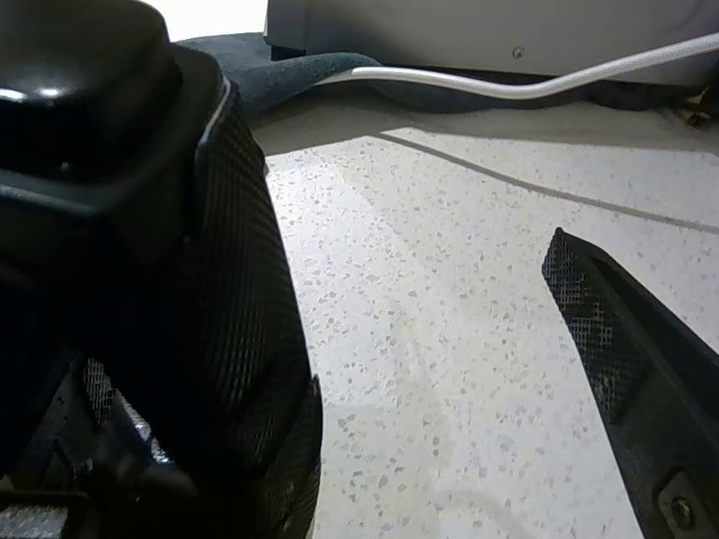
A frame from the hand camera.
(1) Distance of pixel (x=435, y=415) from the lens, in mm?
Solution: 241 millimeters
(2) pixel (x=454, y=447) further from lens than pixel (x=394, y=160)
(yes/no)
Solution: no
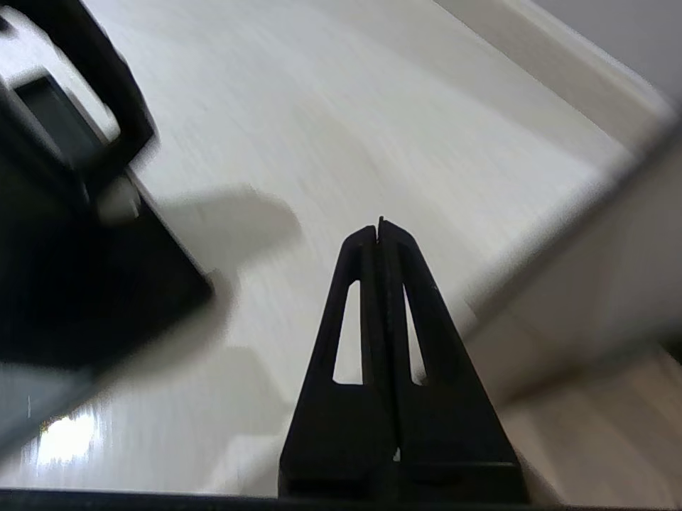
(3) Distance of pixel (x=278, y=72) from the lens, in mm?
Solution: 399 millimeters
(4) pixel (x=415, y=69) further from lens than pixel (x=234, y=179)
(yes/no)
Solution: yes
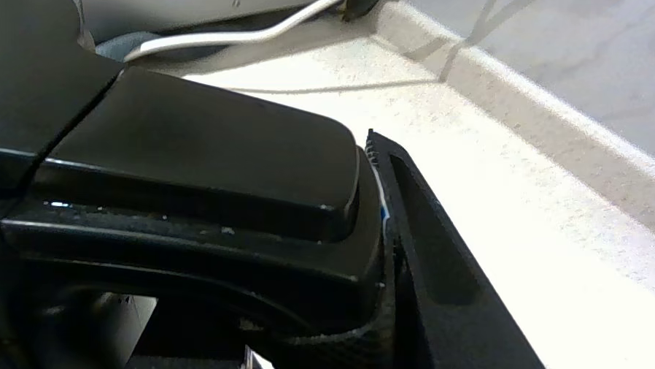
(5) Distance of pixel (x=602, y=275) from the lens, in mm?
Solution: 371 millimeters
(6) pixel (x=544, y=58) further from lens than pixel (x=293, y=11)
(yes/no)
Solution: no
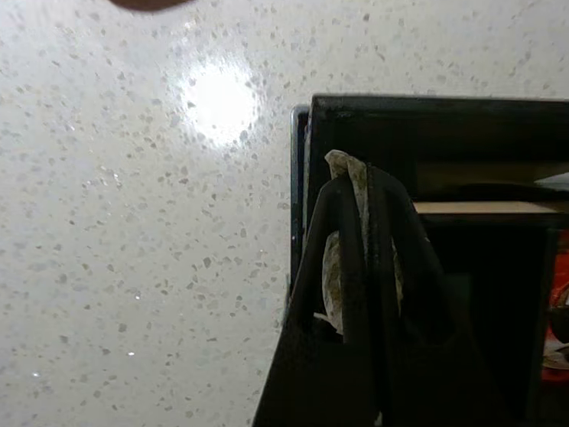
(7) Distance of pixel (x=255, y=290) from the lens, in mm?
Solution: 232 millimeters
(8) the black organiser box seen at (x=518, y=112) further from lens than pixel (x=148, y=193)
(yes/no)
Solution: no
